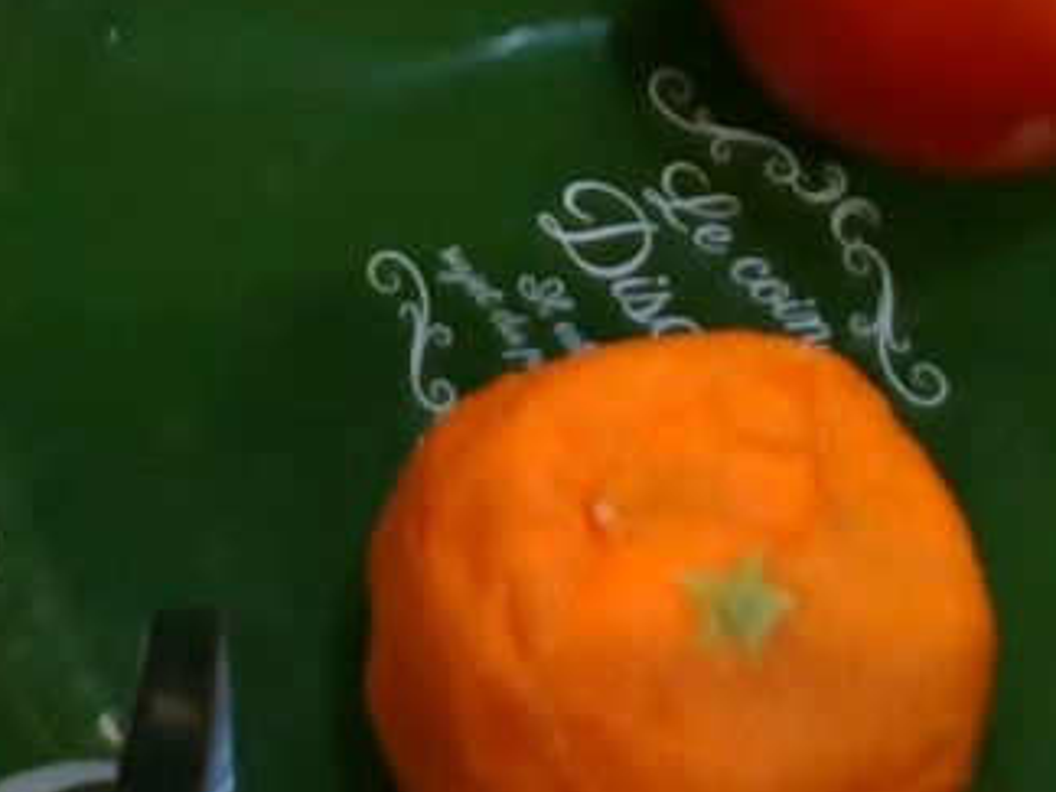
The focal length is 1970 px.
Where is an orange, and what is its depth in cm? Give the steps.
Position in the image: (679, 663)
Opposite edges: (369, 705), (975, 562)
Span in the image = sqrt((975 - 369)**2 + (705 - 562)**2) = 623 px
Real span ~ 6.1 cm
Depth = focal length * real span / span in the image = 1970 * 6.1 / 623 = 19.3 cm
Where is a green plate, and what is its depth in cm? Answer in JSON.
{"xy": [203, 70], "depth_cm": 25.6}
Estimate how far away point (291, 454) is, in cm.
23.8
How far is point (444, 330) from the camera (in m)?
0.244
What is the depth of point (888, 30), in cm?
21.1
